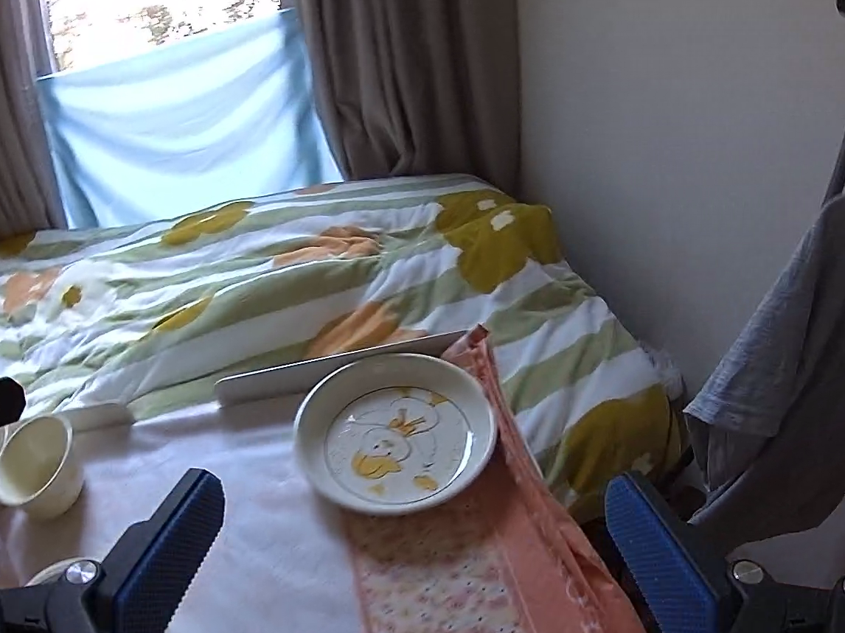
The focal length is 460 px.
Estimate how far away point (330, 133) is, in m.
1.336
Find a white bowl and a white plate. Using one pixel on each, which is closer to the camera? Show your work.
White bowl: at (36, 473), depth ≈ 34.7 cm
White plate: at (393, 433), depth ≈ 41.0 cm
Comparison: 34.7 < 41.0
Closer to the camera: white bowl
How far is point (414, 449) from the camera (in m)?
0.397
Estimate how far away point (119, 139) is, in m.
1.212
